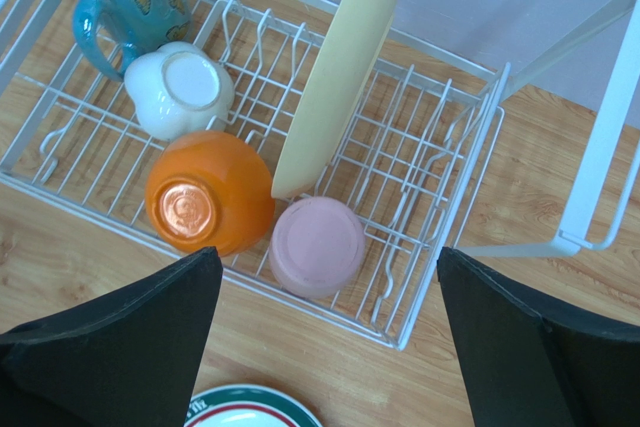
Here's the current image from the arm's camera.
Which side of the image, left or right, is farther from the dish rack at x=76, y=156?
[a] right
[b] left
a
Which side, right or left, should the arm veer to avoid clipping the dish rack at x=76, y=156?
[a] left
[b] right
b
